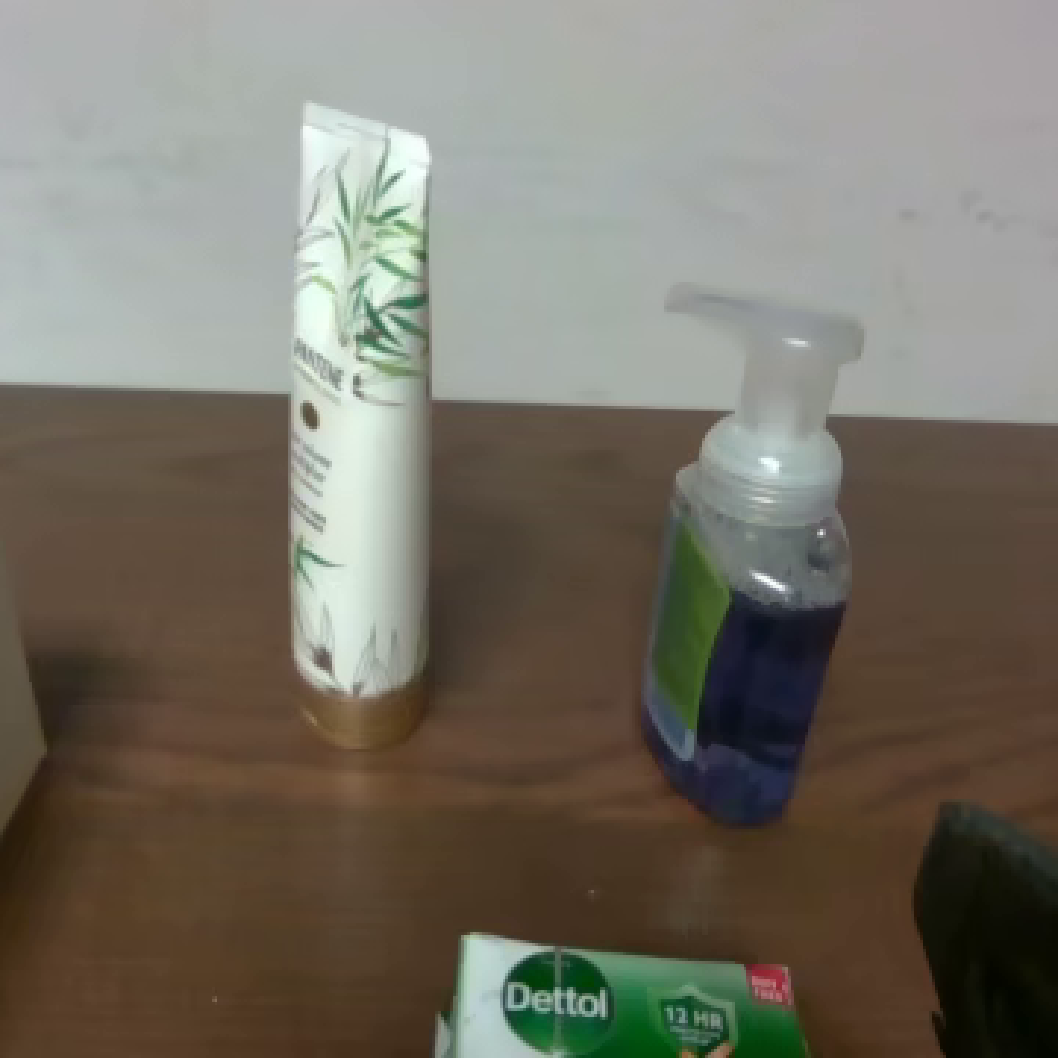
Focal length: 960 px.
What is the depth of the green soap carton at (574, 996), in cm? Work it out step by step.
Physical size ≈ 8.3 cm
Opposite edges: (456, 996), (789, 996)
Apparent size = 789 - 456 = 333 px
Depth = focal length · physical size / apparent size = 960 · 8.3 / 333 = 23.9 cm
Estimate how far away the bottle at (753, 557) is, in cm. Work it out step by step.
Physical size ≈ 5.6 cm
Opposite edges: (665, 552), (850, 564)
Apparent size = √((850 - 665)² + (564 - 552)²) = 185 px
Depth = focal length · physical size / apparent size = 960 · 5.6 / 185 = 29.1 cm
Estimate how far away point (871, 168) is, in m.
0.541
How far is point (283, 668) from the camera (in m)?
0.382
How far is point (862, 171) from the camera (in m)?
0.543
